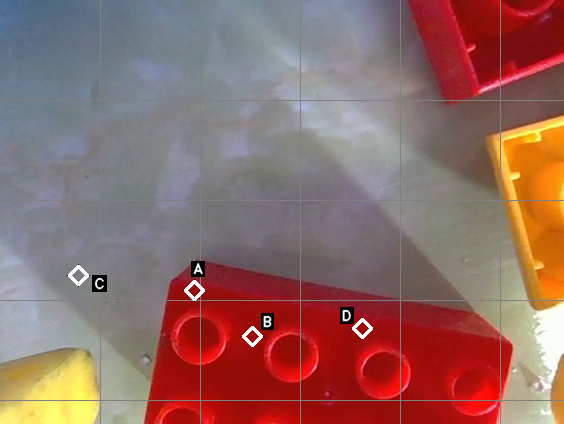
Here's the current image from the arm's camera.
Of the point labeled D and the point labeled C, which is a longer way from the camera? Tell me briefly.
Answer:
That would be the point labeled C.
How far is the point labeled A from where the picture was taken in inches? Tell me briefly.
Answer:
It's roughly 3.4 in from the lens.
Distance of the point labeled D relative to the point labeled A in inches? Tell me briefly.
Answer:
Roughly 1.1 in.
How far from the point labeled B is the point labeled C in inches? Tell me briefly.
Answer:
It's about 1.9 in.
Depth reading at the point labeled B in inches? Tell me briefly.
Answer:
Looks like 3.4 in.
